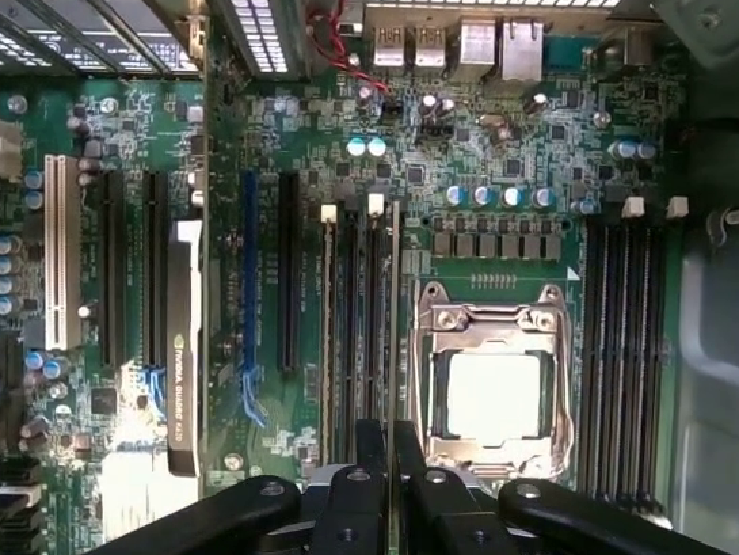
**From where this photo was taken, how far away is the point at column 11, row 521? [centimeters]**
24 cm

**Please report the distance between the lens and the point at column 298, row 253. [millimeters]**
245 mm

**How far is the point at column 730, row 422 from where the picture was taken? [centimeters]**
23 cm

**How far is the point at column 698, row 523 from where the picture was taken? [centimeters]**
25 cm

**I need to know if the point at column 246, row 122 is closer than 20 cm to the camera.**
No

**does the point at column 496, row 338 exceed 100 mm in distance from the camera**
Yes

